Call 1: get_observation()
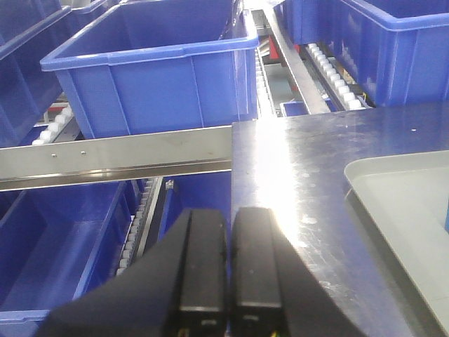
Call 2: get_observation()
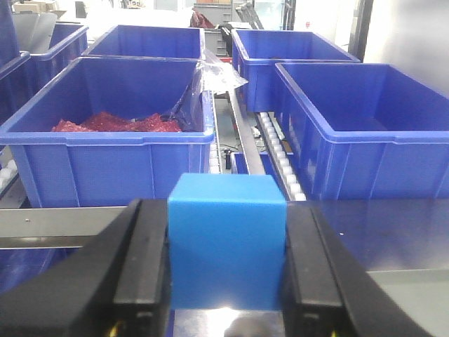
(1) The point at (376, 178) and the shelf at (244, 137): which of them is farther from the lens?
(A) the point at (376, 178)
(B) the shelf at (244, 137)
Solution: (B) the shelf at (244, 137)
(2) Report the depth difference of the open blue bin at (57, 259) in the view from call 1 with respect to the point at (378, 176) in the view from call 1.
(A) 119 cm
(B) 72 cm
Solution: (B) 72 cm
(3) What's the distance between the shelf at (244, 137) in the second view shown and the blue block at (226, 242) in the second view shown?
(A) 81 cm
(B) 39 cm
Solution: (A) 81 cm
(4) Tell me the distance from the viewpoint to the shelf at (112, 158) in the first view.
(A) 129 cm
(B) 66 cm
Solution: (B) 66 cm
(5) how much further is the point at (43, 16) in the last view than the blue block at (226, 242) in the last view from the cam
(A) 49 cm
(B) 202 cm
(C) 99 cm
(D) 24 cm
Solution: (C) 99 cm
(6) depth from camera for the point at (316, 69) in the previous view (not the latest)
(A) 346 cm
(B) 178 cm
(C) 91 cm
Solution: (C) 91 cm
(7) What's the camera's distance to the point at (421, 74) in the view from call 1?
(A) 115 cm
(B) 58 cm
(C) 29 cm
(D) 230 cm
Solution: (B) 58 cm
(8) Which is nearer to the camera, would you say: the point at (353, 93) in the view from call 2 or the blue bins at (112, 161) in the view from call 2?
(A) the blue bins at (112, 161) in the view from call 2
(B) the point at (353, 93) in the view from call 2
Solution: (A) the blue bins at (112, 161) in the view from call 2
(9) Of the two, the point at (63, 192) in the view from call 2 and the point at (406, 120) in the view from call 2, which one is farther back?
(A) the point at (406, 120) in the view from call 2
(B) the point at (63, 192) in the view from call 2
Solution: (A) the point at (406, 120) in the view from call 2
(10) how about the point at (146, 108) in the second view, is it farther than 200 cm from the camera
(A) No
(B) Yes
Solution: (A) No
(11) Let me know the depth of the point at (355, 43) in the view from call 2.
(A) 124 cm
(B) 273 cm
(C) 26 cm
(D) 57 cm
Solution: (A) 124 cm
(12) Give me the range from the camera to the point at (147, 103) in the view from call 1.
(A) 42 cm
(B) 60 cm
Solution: (B) 60 cm
